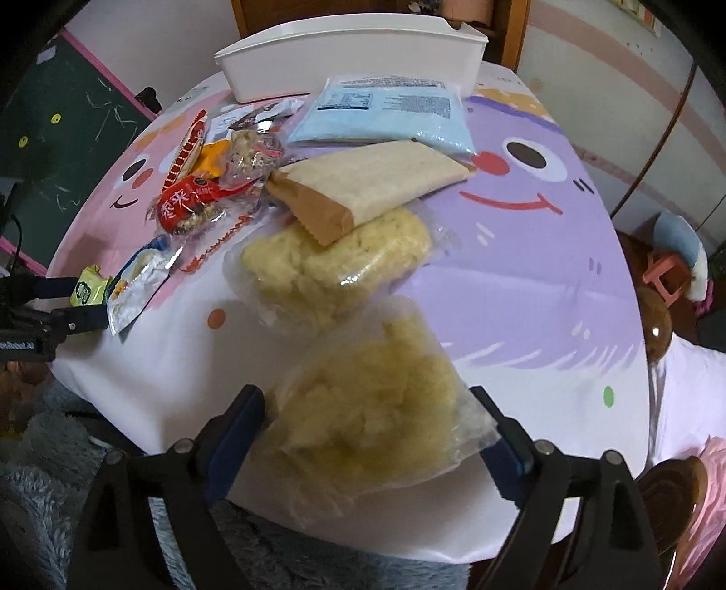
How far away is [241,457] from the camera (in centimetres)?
8.0

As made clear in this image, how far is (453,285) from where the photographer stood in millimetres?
139

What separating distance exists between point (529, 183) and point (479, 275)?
0.357 ft

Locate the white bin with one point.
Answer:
(350, 50)

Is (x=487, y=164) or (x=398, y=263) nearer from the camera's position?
(x=398, y=263)

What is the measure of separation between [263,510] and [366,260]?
122mm

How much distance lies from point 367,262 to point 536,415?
10.8cm

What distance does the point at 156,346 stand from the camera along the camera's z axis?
0.442 feet

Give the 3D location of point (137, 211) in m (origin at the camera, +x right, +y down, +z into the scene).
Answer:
(-0.224, -0.100, 0.192)

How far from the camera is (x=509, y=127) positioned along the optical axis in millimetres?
207

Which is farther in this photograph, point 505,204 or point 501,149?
point 501,149

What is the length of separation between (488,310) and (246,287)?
0.118 m

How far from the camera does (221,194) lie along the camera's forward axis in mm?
157

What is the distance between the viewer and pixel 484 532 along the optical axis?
8.6 cm

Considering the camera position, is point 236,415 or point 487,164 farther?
point 487,164

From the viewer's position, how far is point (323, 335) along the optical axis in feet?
0.377

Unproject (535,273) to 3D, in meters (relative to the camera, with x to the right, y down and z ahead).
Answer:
(0.100, -0.023, 0.140)

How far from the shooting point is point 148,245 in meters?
0.143
